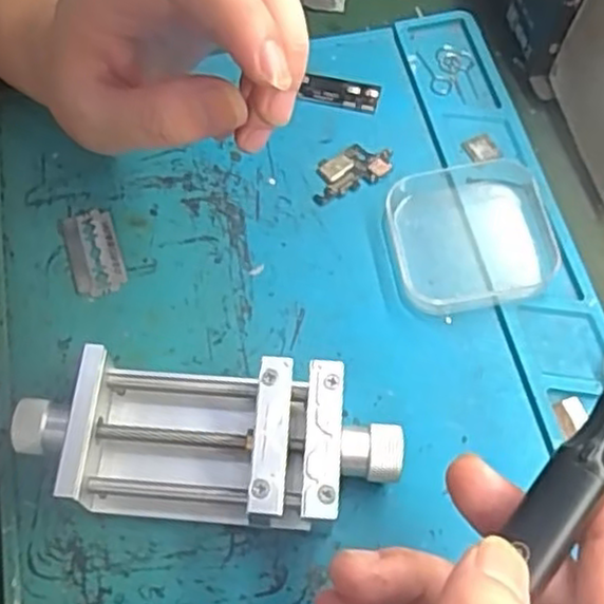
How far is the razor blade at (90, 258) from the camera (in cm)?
33.2
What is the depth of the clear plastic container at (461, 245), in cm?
32.3
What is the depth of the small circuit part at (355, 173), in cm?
34.8
